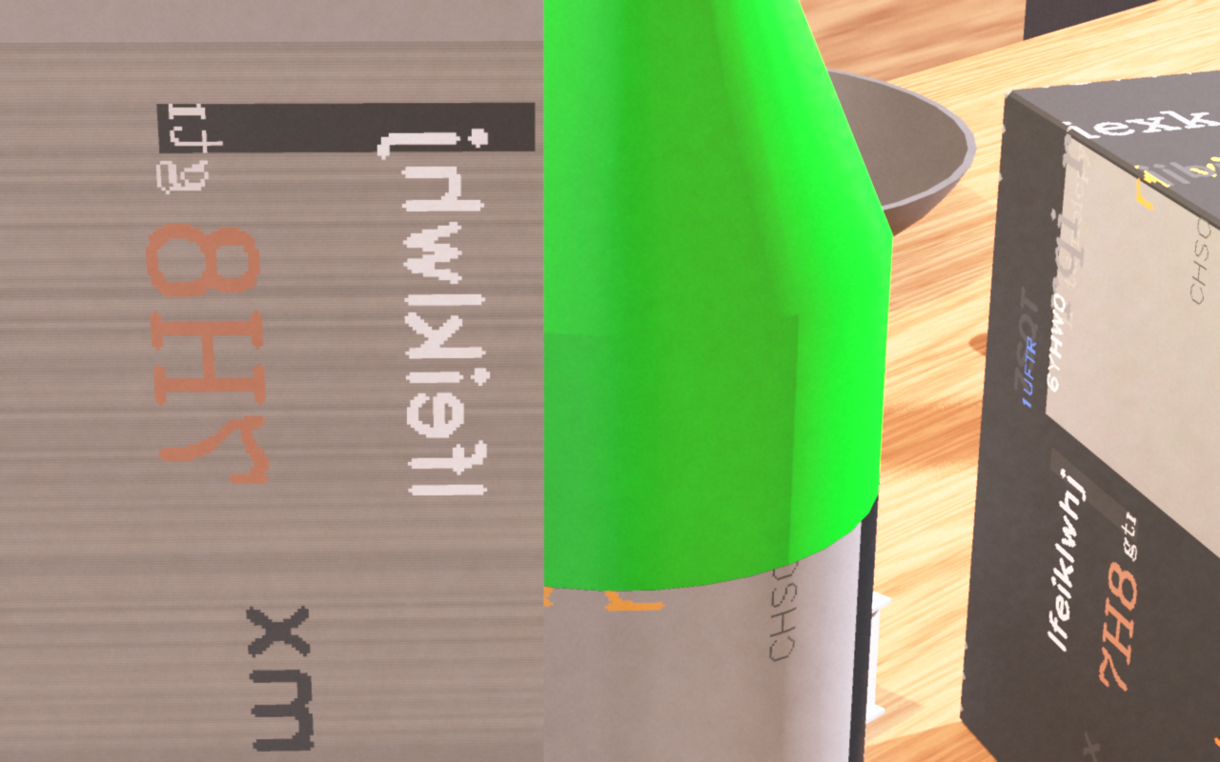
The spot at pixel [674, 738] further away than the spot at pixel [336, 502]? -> yes
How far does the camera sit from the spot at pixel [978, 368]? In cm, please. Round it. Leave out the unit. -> 80
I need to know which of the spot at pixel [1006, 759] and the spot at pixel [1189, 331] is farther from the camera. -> spot at pixel [1006, 759]
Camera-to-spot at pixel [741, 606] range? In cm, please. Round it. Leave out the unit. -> 35
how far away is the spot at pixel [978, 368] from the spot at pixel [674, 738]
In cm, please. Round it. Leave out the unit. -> 46
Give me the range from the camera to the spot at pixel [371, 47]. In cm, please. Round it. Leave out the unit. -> 19
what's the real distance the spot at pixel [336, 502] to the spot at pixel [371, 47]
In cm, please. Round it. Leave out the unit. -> 4
